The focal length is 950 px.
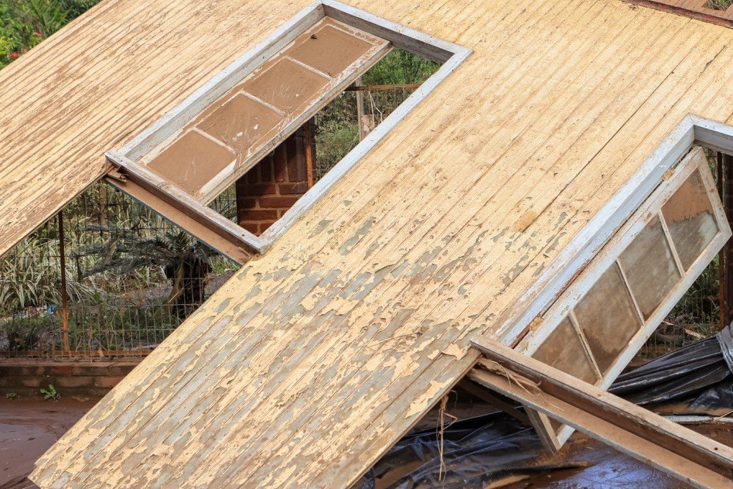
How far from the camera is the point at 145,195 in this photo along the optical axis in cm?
608

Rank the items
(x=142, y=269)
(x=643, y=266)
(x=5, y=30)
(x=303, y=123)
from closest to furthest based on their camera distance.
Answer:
(x=643, y=266)
(x=303, y=123)
(x=142, y=269)
(x=5, y=30)

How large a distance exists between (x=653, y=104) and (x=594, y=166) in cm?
67

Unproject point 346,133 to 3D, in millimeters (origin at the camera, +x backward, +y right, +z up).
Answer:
(-13960, -287, 1634)

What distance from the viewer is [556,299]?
15.8 feet

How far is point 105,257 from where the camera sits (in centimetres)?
992

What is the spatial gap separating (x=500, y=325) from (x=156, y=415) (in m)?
1.79

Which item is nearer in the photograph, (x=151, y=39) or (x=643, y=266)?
(x=643, y=266)

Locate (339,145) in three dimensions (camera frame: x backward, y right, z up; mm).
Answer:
(-12960, -350, 1358)

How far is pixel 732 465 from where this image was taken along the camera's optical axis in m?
3.99

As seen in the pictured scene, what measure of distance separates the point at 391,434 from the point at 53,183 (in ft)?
9.83

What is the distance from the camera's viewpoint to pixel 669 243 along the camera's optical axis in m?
5.43

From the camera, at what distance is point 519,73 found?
616 centimetres

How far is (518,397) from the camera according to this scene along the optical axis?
4462 mm

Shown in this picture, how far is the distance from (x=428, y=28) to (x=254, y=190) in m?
2.52

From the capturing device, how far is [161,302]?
360 inches

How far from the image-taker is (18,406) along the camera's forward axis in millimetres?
8098

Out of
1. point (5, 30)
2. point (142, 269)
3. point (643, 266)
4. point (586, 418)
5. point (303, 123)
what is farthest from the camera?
point (5, 30)

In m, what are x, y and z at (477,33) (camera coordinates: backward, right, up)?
(-6.60, 0.78, 1.48)

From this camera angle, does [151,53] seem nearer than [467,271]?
No

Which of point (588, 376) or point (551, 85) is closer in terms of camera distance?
point (588, 376)

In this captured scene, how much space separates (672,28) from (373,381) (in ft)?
11.0

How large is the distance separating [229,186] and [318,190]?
2.51 ft
